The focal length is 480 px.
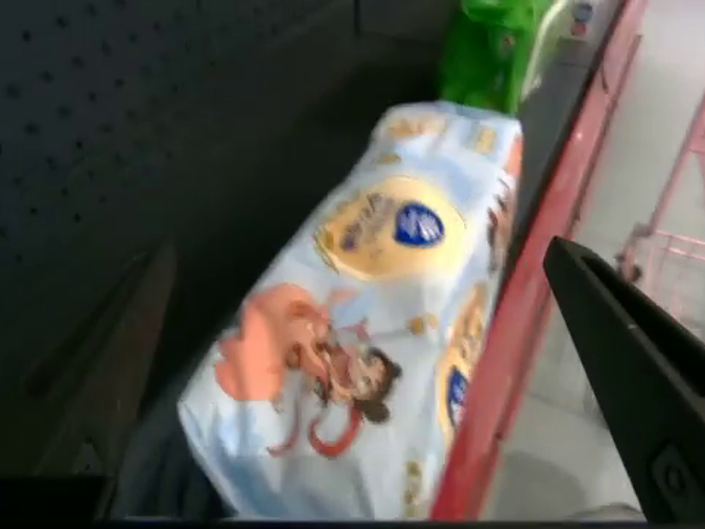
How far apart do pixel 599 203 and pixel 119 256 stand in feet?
6.182

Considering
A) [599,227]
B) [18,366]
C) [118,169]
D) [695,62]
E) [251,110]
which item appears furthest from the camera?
[695,62]

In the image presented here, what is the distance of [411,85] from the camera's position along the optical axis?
0.533m

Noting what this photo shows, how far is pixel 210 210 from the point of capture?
0.402 meters

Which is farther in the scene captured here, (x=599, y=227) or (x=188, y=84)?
(x=599, y=227)

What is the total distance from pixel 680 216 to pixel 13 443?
2.228 m

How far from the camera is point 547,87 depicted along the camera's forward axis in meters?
0.487

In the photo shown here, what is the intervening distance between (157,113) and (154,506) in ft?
0.983

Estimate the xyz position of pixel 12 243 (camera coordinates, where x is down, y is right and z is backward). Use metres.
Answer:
(-0.014, -0.227, -0.307)

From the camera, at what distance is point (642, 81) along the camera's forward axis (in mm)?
2569

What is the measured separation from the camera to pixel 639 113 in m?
2.366

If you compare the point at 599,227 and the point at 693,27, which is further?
the point at 693,27

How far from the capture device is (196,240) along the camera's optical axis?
0.378 metres

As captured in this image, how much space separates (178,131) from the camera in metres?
0.414

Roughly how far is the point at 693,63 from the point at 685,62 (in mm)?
47

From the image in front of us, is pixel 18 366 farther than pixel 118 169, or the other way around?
pixel 118 169

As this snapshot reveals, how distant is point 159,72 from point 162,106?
2.6 centimetres

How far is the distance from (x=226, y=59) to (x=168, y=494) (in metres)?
0.380

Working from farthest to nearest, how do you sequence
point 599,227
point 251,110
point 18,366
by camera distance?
point 599,227 > point 251,110 > point 18,366

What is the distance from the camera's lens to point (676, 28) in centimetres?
306.5

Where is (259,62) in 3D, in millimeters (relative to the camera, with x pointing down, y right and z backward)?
(-207, -98, -496)

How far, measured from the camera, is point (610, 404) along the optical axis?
0.100m

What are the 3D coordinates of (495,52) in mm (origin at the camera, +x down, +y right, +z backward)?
(-174, 116, -406)
